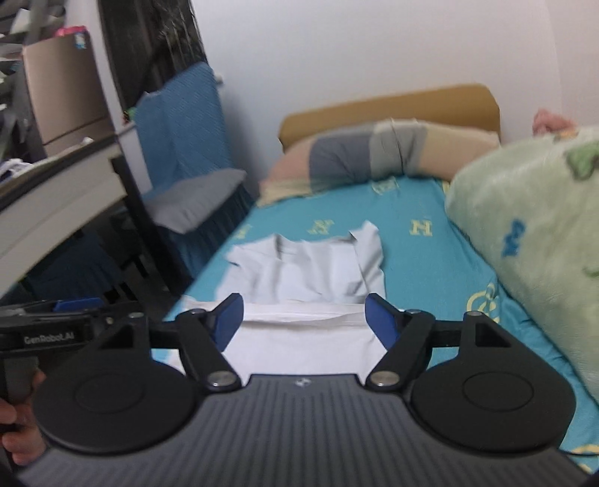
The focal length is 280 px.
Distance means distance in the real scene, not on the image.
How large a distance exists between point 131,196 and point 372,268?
2.350ft

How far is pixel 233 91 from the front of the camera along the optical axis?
112.4 centimetres

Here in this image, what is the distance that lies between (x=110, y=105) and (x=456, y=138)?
6.525ft

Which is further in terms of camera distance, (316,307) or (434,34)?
(434,34)

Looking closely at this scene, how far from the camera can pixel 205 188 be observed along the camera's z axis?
95.2 centimetres

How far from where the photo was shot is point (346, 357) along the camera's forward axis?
0.267 meters

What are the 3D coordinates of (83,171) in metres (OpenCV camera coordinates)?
(-0.584, -0.161, 0.555)

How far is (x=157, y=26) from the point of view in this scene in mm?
1128

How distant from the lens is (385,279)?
1.251ft

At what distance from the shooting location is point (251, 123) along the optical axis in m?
1.174

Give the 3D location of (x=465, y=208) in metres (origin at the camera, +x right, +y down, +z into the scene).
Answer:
(0.240, -0.035, 0.366)

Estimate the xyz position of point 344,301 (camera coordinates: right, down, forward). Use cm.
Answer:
(5.1, 8.8, 34.0)

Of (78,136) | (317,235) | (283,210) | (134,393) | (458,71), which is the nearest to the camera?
(134,393)

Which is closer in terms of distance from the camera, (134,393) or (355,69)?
(134,393)

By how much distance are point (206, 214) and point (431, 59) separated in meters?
0.972

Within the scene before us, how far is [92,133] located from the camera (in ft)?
4.315

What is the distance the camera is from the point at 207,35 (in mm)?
1002

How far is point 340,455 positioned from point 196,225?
865 millimetres

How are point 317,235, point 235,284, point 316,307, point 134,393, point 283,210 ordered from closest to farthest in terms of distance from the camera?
1. point 134,393
2. point 316,307
3. point 235,284
4. point 317,235
5. point 283,210

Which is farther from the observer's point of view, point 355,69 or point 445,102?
point 355,69

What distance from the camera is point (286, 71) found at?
1004 millimetres

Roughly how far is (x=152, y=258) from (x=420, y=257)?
80.6cm

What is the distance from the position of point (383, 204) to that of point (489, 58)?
794 millimetres
